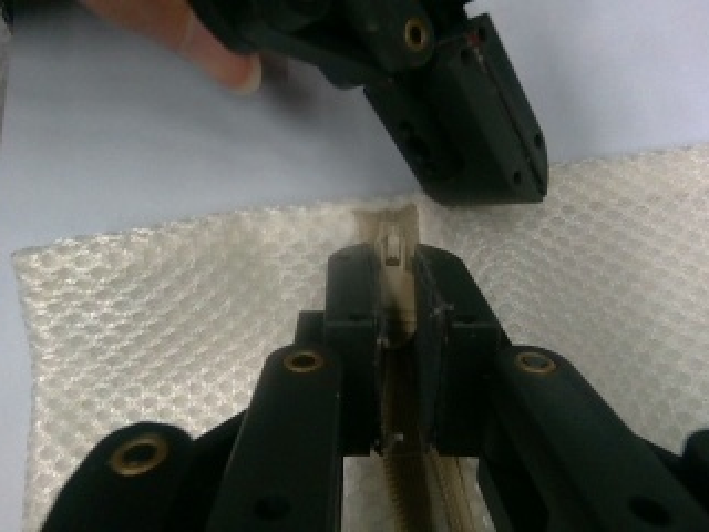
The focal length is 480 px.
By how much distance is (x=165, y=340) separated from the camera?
114mm

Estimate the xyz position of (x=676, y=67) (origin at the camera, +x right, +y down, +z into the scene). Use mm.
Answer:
(93, -57, 140)

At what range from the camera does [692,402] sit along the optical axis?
4.24 inches

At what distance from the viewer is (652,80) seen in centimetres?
13.8

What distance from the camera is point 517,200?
0.335 ft

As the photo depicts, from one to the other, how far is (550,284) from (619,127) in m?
0.052

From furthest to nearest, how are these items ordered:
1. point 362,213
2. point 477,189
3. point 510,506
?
point 362,213, point 477,189, point 510,506

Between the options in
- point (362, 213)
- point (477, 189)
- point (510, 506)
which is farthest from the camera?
point (362, 213)

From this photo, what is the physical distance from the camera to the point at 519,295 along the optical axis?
118mm

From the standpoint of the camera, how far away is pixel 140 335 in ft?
0.375

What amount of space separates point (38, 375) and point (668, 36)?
0.195 metres

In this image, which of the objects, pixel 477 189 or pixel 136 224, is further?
pixel 136 224

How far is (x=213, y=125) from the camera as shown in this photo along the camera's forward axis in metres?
0.137

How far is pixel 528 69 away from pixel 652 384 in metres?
0.091

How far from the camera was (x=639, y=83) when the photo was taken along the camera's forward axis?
0.138 meters

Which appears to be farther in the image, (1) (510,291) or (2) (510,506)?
(1) (510,291)

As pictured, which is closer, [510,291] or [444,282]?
[444,282]

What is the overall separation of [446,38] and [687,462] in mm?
70

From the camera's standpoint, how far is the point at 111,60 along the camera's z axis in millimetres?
145

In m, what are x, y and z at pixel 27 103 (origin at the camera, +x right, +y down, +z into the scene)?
(-0.098, -0.049, 0.141)

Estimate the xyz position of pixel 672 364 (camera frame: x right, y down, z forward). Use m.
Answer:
(0.072, 0.022, 0.111)

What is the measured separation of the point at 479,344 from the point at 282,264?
6.3 centimetres
